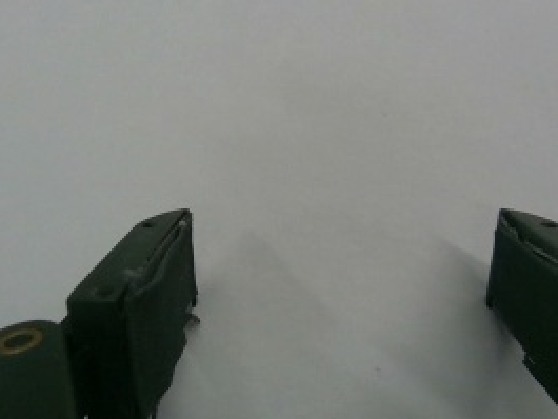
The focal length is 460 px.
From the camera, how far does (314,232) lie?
0.12 m

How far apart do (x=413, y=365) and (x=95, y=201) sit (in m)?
0.09

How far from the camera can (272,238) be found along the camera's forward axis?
4.52 inches

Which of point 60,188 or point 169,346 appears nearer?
point 169,346

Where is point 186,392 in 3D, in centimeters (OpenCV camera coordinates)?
(-2.0, 3.9, 9.8)

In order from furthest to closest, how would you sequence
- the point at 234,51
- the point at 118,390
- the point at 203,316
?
the point at 234,51, the point at 203,316, the point at 118,390

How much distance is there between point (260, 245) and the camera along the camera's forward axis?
4.49 inches

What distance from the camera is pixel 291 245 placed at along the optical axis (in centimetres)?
11.3

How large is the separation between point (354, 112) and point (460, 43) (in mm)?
46

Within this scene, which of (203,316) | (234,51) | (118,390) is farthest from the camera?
(234,51)

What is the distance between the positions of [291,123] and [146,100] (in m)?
0.04

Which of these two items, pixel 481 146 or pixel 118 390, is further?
pixel 481 146

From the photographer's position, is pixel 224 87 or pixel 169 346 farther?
pixel 224 87

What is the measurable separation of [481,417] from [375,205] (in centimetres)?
5.4

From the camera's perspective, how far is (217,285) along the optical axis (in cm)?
11.0

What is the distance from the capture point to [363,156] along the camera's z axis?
125mm

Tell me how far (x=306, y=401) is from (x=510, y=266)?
0.162 ft

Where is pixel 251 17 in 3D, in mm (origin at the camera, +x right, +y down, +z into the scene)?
(-9, -65, 157)

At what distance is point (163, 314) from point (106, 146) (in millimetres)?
73

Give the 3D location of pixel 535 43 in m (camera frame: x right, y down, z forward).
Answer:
(0.084, -0.054, 0.144)

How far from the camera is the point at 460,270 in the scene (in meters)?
0.11

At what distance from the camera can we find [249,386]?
9.8 centimetres

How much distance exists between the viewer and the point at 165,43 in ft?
0.50
